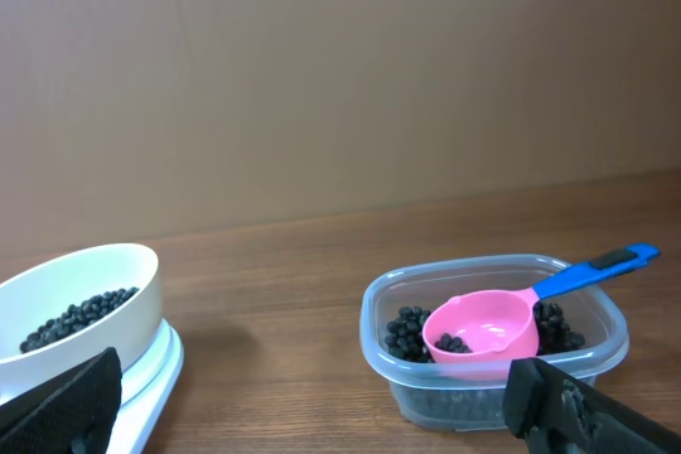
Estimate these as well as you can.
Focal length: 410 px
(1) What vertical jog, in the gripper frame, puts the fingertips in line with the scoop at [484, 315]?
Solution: 107mm down
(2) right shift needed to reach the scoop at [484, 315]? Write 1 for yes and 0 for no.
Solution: 1
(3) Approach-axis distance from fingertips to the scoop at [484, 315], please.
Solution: ~166mm
